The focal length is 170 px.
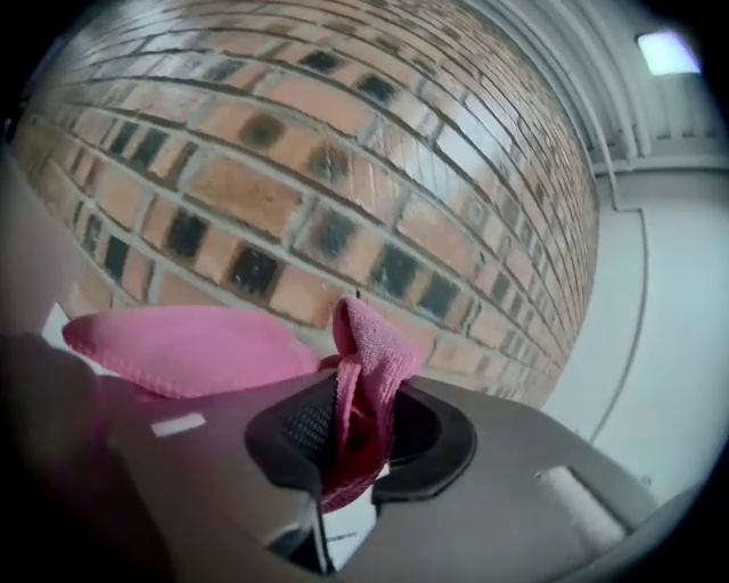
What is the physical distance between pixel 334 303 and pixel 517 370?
442 mm

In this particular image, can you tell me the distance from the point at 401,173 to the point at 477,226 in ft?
0.380

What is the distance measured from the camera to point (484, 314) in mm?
216

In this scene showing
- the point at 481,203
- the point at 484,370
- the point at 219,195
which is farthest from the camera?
the point at 484,370

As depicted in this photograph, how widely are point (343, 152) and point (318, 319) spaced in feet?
0.508

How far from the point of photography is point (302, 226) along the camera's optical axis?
135mm

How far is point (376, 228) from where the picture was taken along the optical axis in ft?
0.499

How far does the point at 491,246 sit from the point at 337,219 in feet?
0.660

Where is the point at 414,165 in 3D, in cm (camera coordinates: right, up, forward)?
(5.0, 12.5, 15.1)

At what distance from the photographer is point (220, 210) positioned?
11.2cm

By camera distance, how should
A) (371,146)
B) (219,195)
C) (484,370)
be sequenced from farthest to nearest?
1. (484,370)
2. (371,146)
3. (219,195)

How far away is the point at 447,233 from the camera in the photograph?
174 millimetres

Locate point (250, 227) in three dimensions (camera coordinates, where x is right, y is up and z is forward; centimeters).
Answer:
(-9.5, 5.0, 12.3)

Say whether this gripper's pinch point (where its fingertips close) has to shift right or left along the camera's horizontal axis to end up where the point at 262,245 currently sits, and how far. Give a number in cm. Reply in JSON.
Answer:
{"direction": "left", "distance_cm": 7.8}

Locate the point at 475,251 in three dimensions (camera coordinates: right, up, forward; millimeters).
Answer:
(137, 46, 190)

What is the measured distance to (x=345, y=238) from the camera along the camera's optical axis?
5.77 inches

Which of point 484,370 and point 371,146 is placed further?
point 484,370

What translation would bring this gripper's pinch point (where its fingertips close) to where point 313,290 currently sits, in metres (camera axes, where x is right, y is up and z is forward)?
(-0.038, 0.050, 0.041)

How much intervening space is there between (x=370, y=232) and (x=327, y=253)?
4.3 centimetres

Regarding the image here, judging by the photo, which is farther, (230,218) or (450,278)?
(450,278)

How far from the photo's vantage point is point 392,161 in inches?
5.68

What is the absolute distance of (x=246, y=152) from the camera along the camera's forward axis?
0.356 feet

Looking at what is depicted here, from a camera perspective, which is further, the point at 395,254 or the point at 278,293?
the point at 395,254

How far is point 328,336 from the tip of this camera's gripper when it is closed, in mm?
59

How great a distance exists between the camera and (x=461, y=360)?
22.0cm

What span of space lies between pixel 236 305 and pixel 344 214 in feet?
0.407

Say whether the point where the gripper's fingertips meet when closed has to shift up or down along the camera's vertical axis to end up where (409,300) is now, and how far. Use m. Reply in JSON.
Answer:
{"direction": "up", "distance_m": 0.040}
